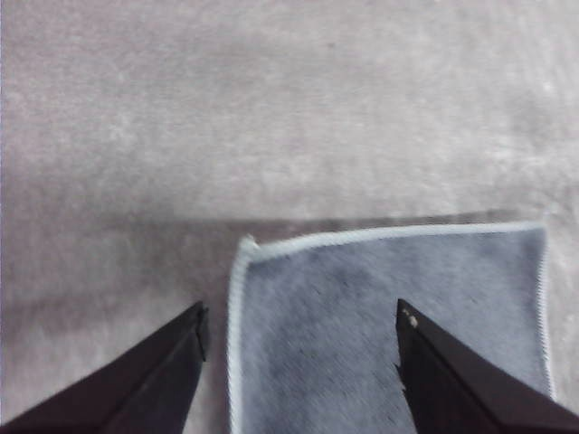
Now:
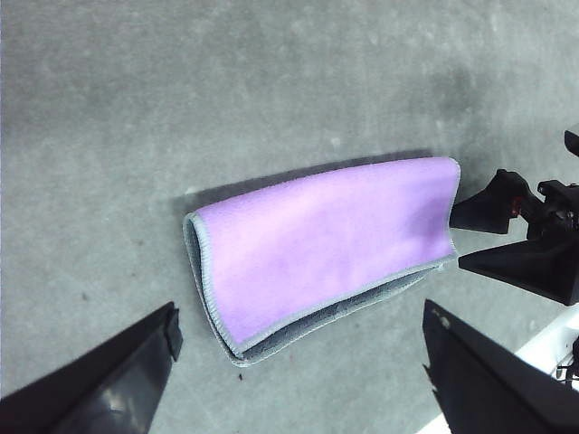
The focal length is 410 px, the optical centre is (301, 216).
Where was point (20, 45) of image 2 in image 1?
[2, 295]
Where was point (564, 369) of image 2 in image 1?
out of view
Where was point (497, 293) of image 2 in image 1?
out of view
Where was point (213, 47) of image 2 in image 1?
[287, 270]
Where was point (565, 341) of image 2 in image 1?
out of view
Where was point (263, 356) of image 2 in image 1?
out of view
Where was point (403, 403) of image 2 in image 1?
out of view
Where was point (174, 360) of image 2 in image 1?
on the gripper
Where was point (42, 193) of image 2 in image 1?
out of view
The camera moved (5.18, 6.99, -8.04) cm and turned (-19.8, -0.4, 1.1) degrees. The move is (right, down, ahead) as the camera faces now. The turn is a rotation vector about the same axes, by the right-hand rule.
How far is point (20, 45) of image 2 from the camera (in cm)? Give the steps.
Same point in image 1: (2, 295)
Lens distortion: small
With the camera's turn undone = (2, 295) rotated by (19.8, 0.4, -1.1) degrees = (9, 157)
Shift in y = 157 - 45 = 112 px
Pixels from centre = 157 - 216 = -59 px
Depth = (focal length × move down - pixels from centre × move ahead) / shift = (410 × 6.99 - (-59) × (-8.04)) / 112 = (2865.9 - 474.36) / 112 = 2391.54 / 112 = 21.4 cm
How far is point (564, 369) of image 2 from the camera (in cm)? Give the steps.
Same point in image 1: out of view, so can't triangulate
Depth by eye ≈ 58.9 cm
